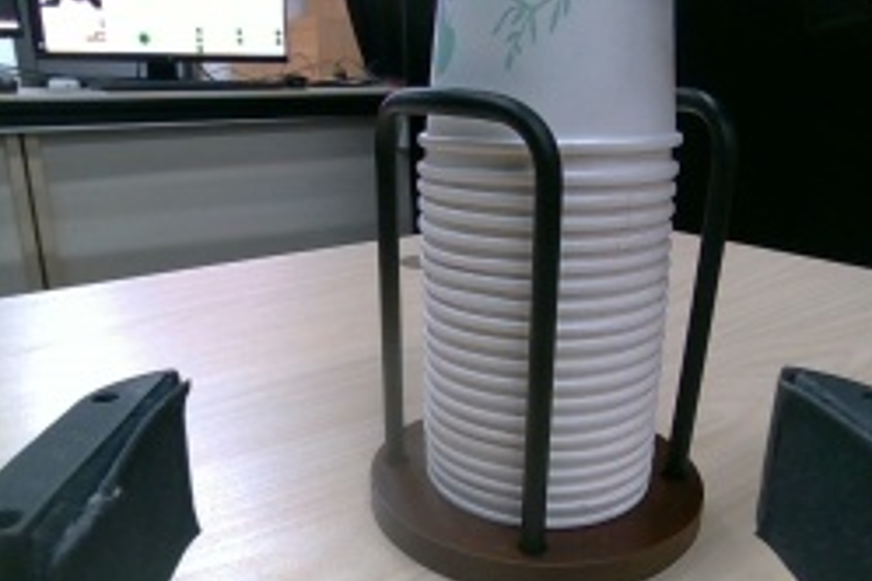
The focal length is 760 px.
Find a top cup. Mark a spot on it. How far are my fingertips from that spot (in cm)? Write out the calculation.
Where the fingertips would meet: at (467, 414), depth ≈ 11.4 cm
Top cup: at (555, 26), depth ≈ 17.7 cm
Forward = object depth − fingertip depth = 17.7 − 11.4 = 6.3 cm
Right of the fingertips ≈ 2.6 cm
Down from the fingertips ≈ -8.7 cm
Distance = √(forward² + right² + down²) = √(6.3² + 2.6² + (-8.7)²) = 11.1 cm
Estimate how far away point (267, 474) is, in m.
0.269
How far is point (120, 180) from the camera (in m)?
1.518
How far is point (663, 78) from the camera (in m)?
0.193
